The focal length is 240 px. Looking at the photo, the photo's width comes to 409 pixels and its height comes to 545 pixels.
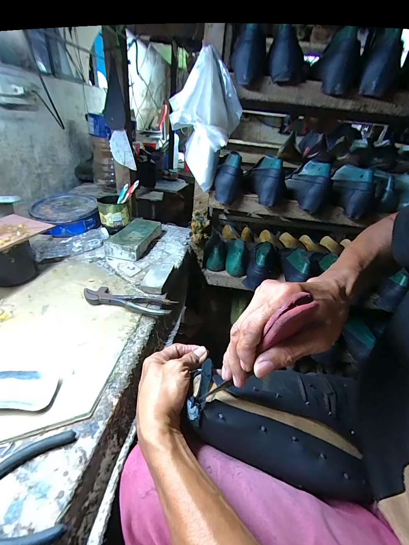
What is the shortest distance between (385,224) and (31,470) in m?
0.565

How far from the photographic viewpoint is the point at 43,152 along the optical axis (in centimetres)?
94.9

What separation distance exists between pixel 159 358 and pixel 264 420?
15.9cm

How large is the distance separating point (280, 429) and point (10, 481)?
30.2 cm

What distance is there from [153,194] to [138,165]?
15.9 centimetres

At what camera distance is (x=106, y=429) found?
304 mm

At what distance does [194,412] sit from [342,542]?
18.3 cm

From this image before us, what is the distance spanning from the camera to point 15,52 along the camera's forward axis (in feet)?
3.799

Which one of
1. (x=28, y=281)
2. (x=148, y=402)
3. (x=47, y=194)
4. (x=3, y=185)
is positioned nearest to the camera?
(x=148, y=402)

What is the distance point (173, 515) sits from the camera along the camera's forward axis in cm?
20.4

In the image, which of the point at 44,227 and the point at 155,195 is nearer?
the point at 44,227

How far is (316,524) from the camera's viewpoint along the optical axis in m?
0.245

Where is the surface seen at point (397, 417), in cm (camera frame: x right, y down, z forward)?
(21.7, 16.3, 27.5)

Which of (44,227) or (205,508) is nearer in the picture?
(205,508)

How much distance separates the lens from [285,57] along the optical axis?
0.488 meters

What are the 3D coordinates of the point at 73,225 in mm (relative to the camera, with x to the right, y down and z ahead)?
(-377, -137, 706)

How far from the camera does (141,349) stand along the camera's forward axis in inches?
16.01

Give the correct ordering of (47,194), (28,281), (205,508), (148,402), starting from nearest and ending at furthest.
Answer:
1. (205,508)
2. (148,402)
3. (28,281)
4. (47,194)

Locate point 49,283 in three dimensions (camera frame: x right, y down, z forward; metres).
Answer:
(-0.339, 0.023, 0.536)

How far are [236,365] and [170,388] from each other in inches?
3.72

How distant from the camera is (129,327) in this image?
1.435 ft

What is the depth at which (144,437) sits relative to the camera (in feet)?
0.836

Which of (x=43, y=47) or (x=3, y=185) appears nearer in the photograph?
(x=3, y=185)
